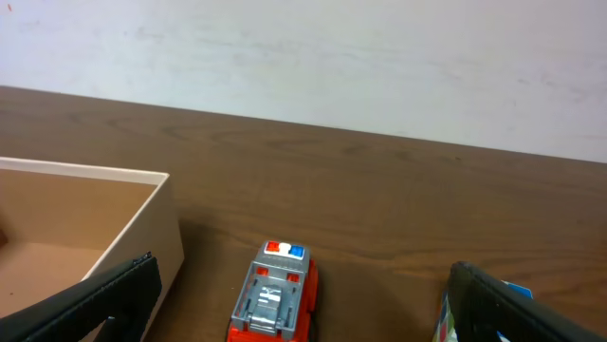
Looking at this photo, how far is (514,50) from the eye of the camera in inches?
19.32

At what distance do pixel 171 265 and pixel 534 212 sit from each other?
0.458 metres

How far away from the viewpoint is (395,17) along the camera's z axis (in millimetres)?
493

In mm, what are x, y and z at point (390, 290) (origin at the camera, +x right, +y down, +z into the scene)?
(86, 115, 294)

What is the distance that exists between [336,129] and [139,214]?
0.444 m

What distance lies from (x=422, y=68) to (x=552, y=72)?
20.5 cm

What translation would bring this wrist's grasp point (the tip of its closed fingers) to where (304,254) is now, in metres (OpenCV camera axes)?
(0.003, 0.030, 0.140)

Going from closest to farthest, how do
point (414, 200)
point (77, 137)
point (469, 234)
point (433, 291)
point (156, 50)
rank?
point (433, 291)
point (469, 234)
point (414, 200)
point (77, 137)
point (156, 50)

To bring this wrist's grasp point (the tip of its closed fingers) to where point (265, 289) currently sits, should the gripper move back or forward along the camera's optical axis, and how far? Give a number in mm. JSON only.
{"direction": "forward", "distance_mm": 102}

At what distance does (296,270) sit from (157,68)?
53.9cm

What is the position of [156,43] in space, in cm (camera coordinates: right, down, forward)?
(-27.0, -23.7, 57.4)

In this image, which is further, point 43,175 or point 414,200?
point 414,200

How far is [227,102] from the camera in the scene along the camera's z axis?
610 millimetres

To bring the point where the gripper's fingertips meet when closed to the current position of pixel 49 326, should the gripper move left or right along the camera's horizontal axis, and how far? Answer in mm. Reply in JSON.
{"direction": "left", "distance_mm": 48}

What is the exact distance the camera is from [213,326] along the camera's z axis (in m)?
0.252

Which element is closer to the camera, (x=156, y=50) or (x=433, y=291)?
(x=433, y=291)

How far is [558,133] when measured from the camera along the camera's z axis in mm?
542

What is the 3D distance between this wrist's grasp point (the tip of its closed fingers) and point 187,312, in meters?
0.210

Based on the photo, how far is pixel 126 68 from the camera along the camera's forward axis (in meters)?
0.608

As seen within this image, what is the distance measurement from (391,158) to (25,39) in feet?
2.467

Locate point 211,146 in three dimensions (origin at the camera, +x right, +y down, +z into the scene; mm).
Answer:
(-146, -38, 507)

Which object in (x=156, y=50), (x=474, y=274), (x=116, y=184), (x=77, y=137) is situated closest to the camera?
(x=474, y=274)

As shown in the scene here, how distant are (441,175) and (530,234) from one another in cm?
14.2

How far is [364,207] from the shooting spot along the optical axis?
400 millimetres

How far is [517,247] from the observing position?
1.163 ft

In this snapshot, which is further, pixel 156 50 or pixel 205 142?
pixel 156 50

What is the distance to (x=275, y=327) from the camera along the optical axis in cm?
17.7
